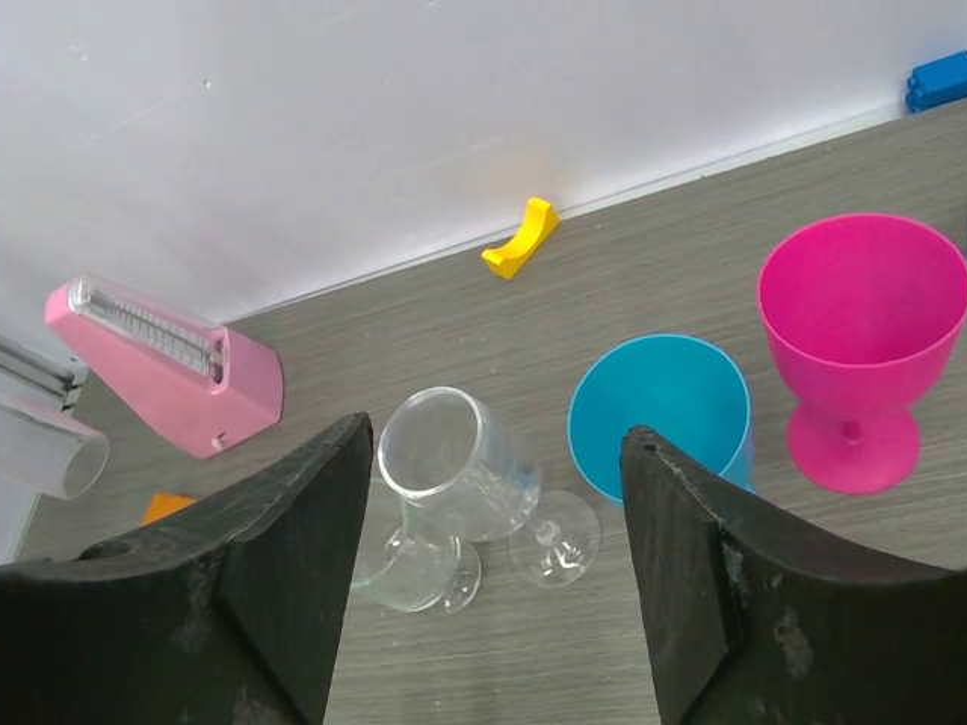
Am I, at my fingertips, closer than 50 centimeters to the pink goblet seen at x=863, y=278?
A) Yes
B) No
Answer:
A
